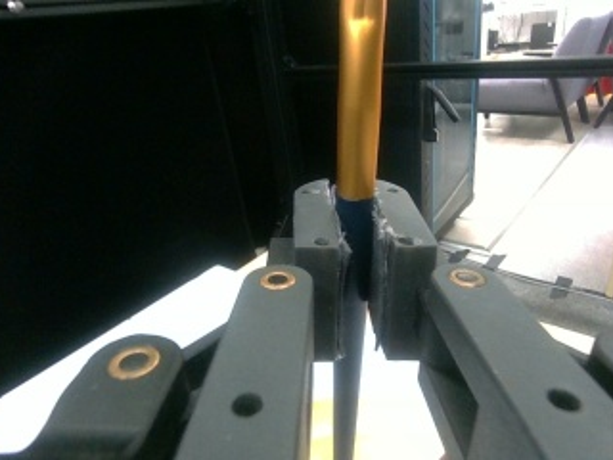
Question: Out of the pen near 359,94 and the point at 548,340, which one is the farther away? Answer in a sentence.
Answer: When the pen near 359,94 and the point at 548,340 are compared by camera distance, the farther is the pen near 359,94.

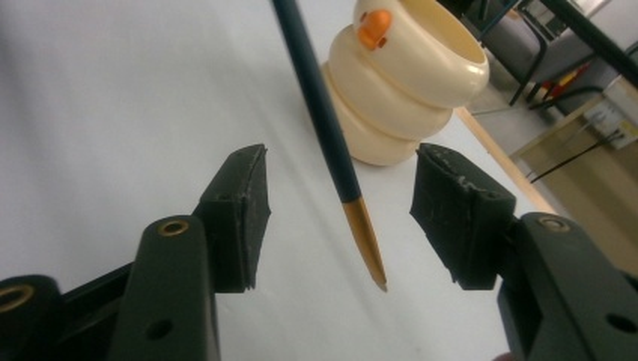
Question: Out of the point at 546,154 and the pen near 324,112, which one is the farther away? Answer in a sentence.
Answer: When the point at 546,154 and the pen near 324,112 are compared by camera distance, the farther is the point at 546,154.

